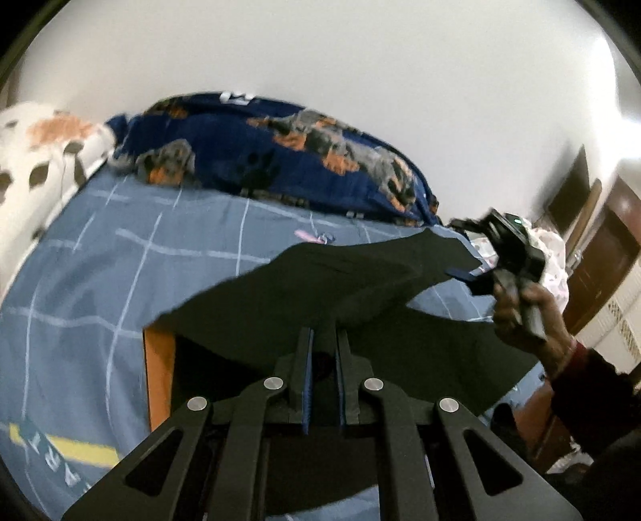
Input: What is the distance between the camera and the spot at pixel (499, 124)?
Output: 61.3 centimeters
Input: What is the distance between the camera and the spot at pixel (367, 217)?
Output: 54.0 centimeters
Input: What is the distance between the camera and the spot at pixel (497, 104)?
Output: 54.6 centimeters
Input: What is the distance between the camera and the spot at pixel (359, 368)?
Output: 9.1 centimeters
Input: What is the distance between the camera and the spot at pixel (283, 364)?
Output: 9.4 centimeters
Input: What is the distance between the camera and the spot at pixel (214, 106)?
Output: 37.5 centimeters
